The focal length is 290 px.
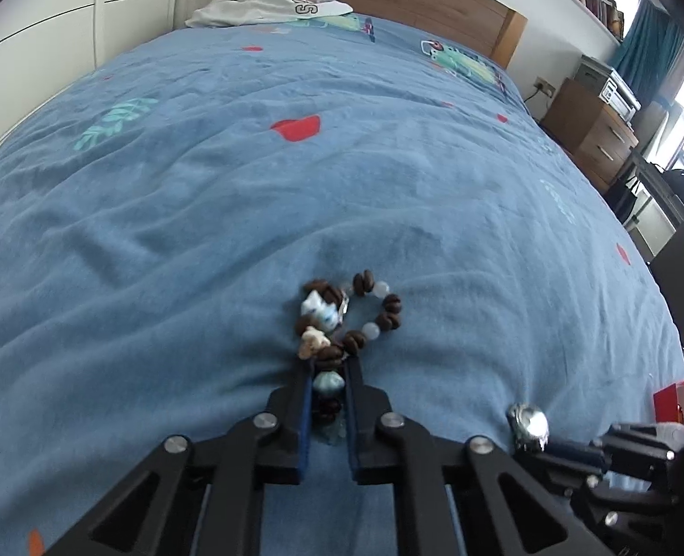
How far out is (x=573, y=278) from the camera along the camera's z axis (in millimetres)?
194

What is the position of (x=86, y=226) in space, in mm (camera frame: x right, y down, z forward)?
(-139, -30, 111)

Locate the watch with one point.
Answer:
[528, 421]

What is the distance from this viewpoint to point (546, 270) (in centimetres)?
18.4

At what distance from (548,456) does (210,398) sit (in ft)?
0.520

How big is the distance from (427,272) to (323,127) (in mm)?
146

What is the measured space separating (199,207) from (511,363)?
0.183m

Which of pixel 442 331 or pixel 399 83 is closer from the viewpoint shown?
pixel 442 331

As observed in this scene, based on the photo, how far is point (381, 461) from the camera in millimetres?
63

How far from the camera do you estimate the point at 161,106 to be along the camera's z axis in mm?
201

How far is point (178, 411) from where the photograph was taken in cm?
8.3

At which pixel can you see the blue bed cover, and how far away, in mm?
[237, 197], 144 mm

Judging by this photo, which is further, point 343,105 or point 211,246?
point 343,105

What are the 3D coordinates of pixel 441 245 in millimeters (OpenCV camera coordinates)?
(58, -19, 162)

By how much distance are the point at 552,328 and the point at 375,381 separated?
0.132 m

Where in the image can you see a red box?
[671,398]

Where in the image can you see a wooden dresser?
(589, 130)

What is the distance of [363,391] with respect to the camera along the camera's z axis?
0.091 meters

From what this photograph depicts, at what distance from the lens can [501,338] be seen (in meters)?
0.138

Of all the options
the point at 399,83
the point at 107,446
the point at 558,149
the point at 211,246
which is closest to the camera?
the point at 107,446

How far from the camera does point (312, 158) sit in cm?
17.9
